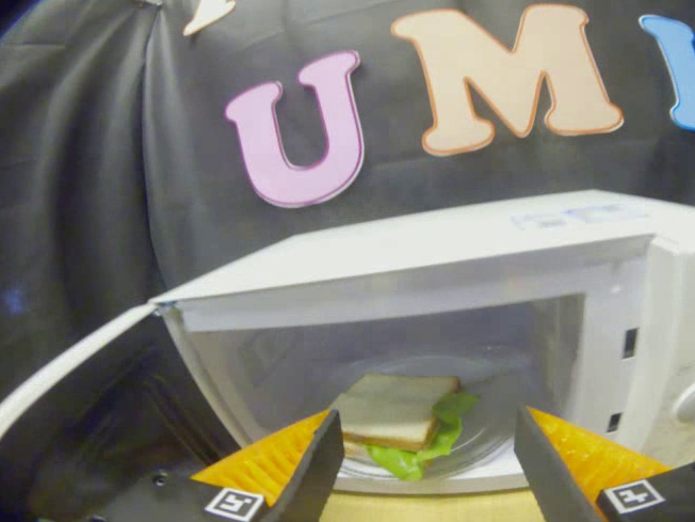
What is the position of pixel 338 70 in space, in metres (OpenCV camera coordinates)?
(-0.037, -0.378, 0.513)

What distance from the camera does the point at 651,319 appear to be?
12.9 centimetres

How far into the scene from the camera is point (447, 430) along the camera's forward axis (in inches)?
9.55

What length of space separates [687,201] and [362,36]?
0.695 metres

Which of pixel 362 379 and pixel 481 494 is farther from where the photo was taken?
pixel 362 379

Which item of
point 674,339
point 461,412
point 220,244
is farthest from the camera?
point 220,244

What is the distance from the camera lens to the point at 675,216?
0.150 metres

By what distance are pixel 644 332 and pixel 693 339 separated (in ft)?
0.112

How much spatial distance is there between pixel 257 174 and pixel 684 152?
0.812 m

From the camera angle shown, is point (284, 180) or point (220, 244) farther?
point (220, 244)

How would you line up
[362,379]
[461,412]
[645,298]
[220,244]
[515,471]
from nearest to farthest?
[645,298], [515,471], [461,412], [362,379], [220,244]

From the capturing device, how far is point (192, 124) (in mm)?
624

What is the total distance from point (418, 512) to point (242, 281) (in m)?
0.275

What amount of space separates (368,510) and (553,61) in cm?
73.9

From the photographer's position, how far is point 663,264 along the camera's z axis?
0.116 metres

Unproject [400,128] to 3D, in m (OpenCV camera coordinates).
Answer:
(0.077, -0.247, 0.515)

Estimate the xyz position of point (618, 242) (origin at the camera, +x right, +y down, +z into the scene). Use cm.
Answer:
(13.9, -1.3, 13.4)

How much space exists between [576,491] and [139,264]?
34.19 inches

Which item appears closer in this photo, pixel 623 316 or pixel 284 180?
pixel 623 316

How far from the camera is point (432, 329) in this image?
0.431 metres

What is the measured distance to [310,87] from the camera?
538 millimetres

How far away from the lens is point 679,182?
1.212ft

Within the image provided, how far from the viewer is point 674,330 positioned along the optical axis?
0.365 feet
